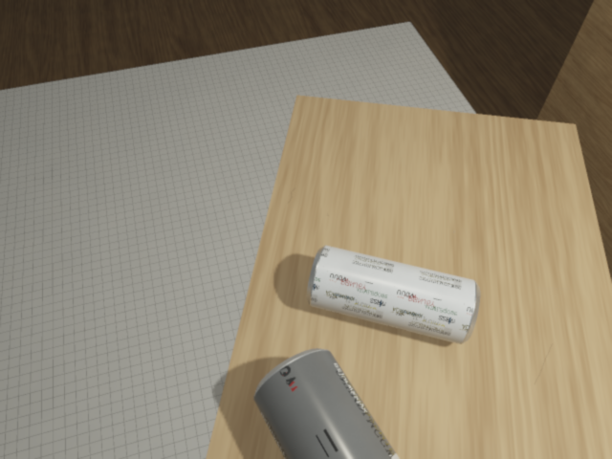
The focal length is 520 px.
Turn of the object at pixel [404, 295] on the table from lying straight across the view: 16°
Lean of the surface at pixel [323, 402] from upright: 84°
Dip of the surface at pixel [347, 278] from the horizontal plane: 24°
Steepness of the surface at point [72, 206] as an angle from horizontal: 0°
